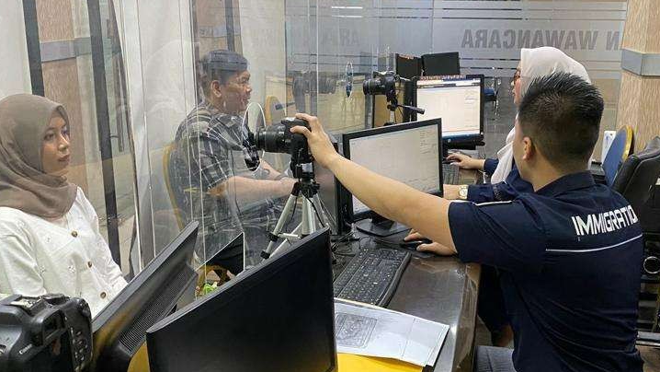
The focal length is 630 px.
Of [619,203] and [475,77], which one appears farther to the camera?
[475,77]

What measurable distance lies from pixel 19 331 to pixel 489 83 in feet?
15.6

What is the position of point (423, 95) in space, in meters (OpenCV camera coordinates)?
(0.53, -0.52, 3.55)

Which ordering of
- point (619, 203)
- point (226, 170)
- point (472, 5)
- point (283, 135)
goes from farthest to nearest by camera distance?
point (472, 5) → point (226, 170) → point (283, 135) → point (619, 203)

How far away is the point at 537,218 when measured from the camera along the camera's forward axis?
4.56 ft

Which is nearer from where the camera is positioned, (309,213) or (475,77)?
(309,213)

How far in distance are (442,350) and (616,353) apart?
0.40 meters

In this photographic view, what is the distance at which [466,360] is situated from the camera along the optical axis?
4.71 ft

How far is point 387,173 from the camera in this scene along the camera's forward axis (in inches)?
90.7

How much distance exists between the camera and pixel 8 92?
1.92 m

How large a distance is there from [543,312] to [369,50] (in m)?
3.47

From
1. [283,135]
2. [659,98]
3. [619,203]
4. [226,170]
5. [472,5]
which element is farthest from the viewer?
[472,5]

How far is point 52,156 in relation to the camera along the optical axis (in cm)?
180

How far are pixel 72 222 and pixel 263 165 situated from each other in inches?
36.0

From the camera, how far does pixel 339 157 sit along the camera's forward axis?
5.93ft

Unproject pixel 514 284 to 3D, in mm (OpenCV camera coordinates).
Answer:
(448, 240, 1508)

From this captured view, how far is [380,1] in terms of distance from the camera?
506 cm

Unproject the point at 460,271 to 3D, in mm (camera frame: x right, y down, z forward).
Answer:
(404, 264, 1936)

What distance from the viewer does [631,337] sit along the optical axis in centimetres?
147

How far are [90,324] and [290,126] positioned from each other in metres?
1.14

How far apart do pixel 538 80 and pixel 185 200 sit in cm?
133

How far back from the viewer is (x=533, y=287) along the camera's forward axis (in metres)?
1.44

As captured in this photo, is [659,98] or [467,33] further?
[467,33]
